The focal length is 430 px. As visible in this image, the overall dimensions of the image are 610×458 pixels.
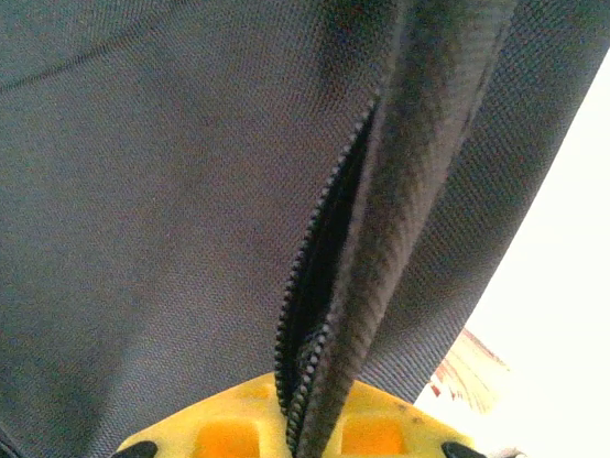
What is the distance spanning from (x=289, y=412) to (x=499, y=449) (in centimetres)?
16.6

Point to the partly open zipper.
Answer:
[315,281]

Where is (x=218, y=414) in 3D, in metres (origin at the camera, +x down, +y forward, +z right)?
(0.031, 0.072, -0.014)

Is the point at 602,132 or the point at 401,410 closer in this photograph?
the point at 401,410

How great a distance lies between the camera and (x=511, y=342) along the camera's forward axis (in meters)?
0.176

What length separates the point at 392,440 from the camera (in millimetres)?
70

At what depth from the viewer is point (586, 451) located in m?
0.169

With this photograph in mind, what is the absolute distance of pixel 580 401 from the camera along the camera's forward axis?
0.164m

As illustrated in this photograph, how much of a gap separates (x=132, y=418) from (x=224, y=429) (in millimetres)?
92

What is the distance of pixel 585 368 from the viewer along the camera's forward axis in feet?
0.525

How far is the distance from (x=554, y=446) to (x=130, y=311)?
0.175m

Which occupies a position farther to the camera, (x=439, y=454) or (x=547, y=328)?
(x=547, y=328)

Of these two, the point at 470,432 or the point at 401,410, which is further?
the point at 470,432

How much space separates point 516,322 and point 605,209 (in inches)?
2.15

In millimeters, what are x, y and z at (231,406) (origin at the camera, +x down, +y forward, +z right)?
(31, 74, -13)

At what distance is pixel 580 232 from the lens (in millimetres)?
148

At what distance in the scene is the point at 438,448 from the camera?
61 mm

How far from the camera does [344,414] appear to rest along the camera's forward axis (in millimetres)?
71
